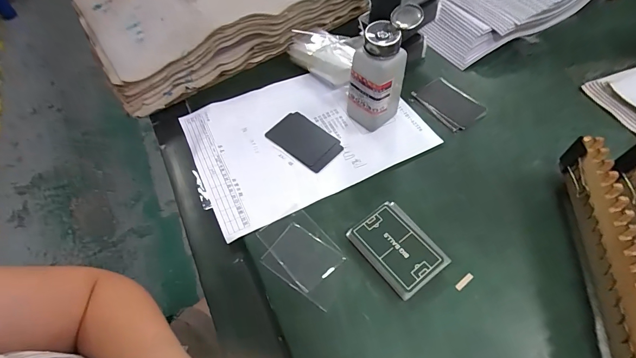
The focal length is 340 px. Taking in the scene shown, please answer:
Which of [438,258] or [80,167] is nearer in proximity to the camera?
[438,258]

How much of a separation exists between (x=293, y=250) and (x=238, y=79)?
1.006 ft

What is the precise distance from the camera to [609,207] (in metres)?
0.315

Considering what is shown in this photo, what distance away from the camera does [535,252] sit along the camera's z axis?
0.365 metres

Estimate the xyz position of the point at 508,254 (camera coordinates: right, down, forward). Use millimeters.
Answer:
(203, 80, 364)

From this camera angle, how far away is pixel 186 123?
474mm

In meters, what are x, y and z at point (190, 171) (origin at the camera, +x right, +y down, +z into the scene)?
(-0.162, -0.009, 0.435)

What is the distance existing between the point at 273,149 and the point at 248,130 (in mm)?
47

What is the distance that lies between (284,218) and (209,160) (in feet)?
0.428

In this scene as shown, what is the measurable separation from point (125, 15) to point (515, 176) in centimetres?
59.7

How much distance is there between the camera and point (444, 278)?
1.135ft

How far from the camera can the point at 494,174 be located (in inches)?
16.32

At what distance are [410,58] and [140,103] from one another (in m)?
0.411

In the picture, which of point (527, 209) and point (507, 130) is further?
point (507, 130)

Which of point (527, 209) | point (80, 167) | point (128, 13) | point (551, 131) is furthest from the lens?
point (80, 167)

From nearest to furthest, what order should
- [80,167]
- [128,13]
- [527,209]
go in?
[527,209] < [128,13] < [80,167]

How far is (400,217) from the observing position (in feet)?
1.210

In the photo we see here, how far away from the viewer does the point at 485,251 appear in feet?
1.195

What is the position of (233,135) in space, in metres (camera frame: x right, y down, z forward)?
(-0.114, -0.058, 0.457)

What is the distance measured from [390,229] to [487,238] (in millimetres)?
109

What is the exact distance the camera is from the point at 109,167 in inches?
55.87

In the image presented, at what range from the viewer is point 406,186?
40.5cm

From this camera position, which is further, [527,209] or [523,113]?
[523,113]
